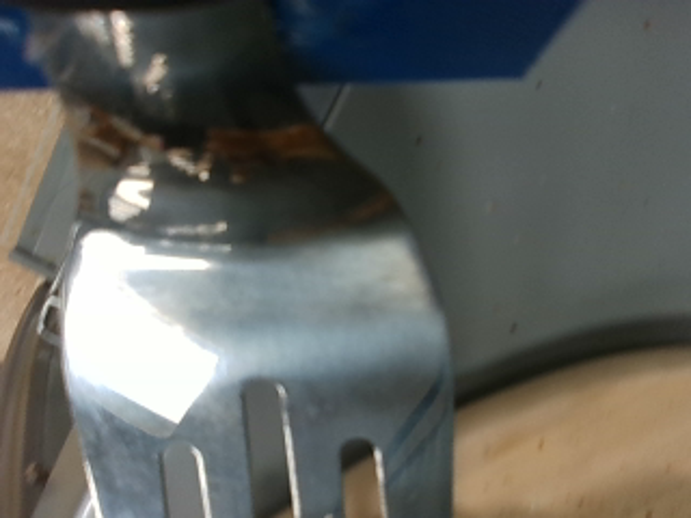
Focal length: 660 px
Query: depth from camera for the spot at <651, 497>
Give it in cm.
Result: 13.5 centimeters or so.
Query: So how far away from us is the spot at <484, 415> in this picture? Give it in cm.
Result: Roughly 12.7 centimeters from the viewpoint.
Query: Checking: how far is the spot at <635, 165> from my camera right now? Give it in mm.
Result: 130 millimeters.
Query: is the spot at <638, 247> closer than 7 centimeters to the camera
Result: no
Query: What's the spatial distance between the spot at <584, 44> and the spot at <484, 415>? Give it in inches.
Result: 2.8 inches
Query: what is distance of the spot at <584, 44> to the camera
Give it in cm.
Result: Roughly 12.0 centimeters from the viewpoint.
